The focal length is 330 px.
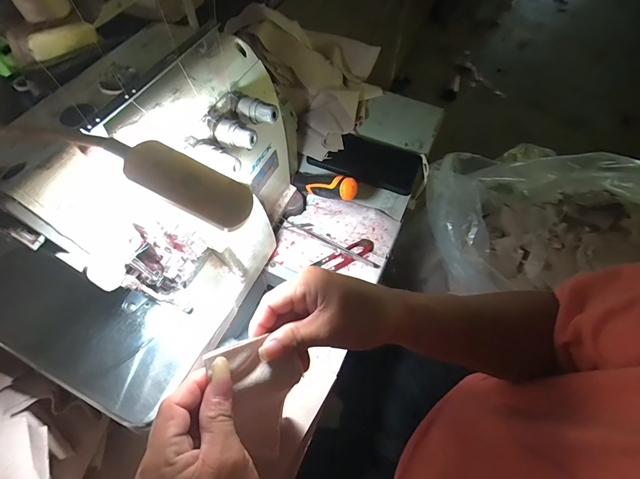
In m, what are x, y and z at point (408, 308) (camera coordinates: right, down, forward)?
(0.064, 0.050, 0.243)

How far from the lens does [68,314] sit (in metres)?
0.280

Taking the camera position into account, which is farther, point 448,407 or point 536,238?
point 536,238

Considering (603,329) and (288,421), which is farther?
(288,421)

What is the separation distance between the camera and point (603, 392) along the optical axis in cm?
21.5

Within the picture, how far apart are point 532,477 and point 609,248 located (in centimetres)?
31.9

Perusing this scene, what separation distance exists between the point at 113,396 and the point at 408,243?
0.490 m

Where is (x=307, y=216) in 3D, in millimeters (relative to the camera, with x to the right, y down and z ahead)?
(-18, -32, 460)

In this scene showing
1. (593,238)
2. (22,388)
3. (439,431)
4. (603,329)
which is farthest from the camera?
(593,238)

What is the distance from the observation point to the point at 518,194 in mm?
507

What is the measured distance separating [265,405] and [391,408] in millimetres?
230

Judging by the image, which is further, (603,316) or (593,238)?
(593,238)

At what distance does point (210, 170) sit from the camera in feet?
0.686

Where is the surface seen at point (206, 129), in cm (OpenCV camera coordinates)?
(-9.4, -9.1, 27.5)

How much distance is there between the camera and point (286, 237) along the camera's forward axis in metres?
0.442

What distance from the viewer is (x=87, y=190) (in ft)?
0.687

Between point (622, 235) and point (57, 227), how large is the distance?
57.9 cm

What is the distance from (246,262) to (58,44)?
24.1 cm

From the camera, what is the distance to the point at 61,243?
0.201m

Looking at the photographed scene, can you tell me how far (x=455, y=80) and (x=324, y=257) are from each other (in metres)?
1.686

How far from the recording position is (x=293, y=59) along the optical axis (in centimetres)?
50.5

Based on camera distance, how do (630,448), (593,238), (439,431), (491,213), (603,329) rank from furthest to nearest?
(491,213)
(593,238)
(439,431)
(603,329)
(630,448)

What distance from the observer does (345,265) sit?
0.428 meters
